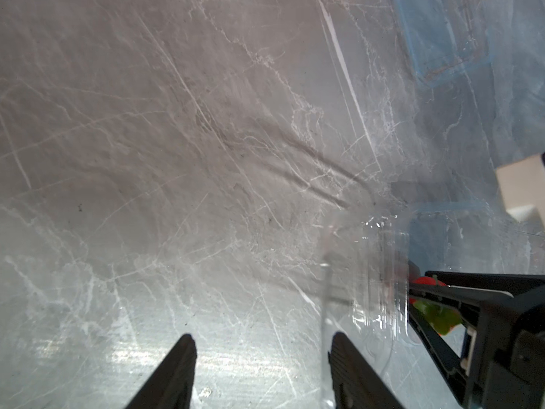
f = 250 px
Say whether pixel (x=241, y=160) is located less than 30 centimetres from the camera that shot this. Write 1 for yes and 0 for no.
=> 1
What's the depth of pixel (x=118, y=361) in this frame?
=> Approximately 15.0 centimetres.
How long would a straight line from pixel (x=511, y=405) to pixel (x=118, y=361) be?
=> Close to 21.6 centimetres.
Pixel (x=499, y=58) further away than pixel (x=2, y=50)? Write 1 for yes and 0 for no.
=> 1
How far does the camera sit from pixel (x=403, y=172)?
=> Its depth is about 22.6 centimetres.
